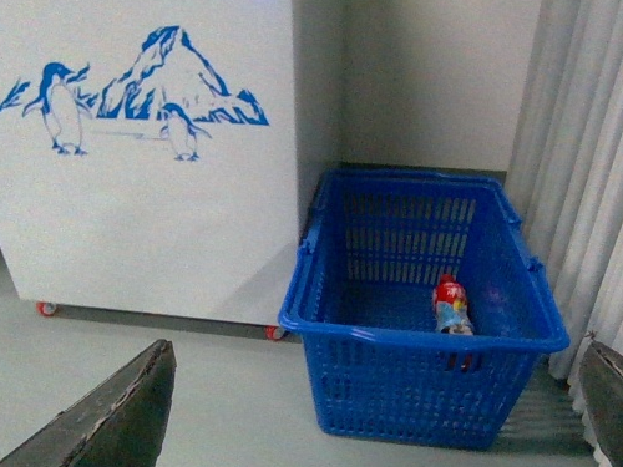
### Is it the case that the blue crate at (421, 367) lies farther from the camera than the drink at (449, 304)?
Nope.

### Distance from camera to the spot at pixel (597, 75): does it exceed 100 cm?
Nope.

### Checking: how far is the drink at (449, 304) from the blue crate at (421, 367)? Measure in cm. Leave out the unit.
26.8

